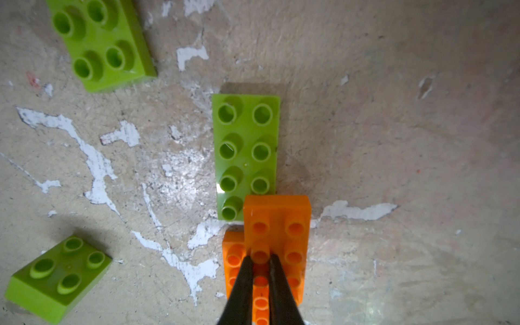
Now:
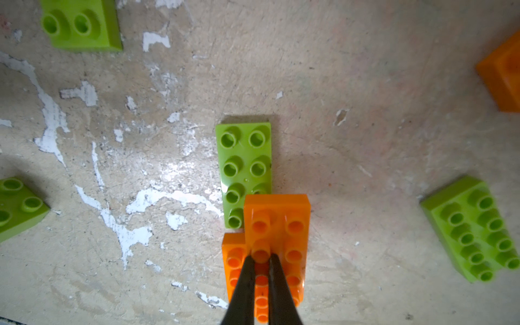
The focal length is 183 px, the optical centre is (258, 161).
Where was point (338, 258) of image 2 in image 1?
[436, 252]
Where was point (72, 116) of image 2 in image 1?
[117, 160]
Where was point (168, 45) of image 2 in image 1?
[206, 57]
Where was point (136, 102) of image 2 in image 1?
[181, 130]
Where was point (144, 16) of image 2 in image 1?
[175, 30]
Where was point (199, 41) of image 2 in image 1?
[241, 41]
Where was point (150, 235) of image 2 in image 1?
[217, 266]
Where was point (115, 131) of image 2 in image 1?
[164, 166]
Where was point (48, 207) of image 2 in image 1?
[110, 258]
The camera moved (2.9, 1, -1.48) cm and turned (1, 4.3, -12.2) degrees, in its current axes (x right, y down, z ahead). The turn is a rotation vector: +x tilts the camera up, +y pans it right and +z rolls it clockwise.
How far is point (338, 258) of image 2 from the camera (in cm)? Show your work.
In image 1: (436, 252)
Lens distortion: small, but non-square pixels can throw off triangulation
Depth ≈ 13.5 cm
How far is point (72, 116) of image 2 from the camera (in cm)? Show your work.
In image 1: (117, 160)
Lens distortion: small
Corrected for the turn = (117, 160) rotated by (-1, -4.3, 12.2) degrees = (97, 130)
Shift in x = 97 − 72 = 25 px
Pixels from centre = 97 − 258 = -161 px
Depth = (focal length × move right − pixels from centre × move ahead) ÷ shift = (183 × 2.9 − (-161) × (-1.48)) ÷ 25 = (530.7 − 238.28) ÷ 25 = 292.42 ÷ 25 = 11.7 cm
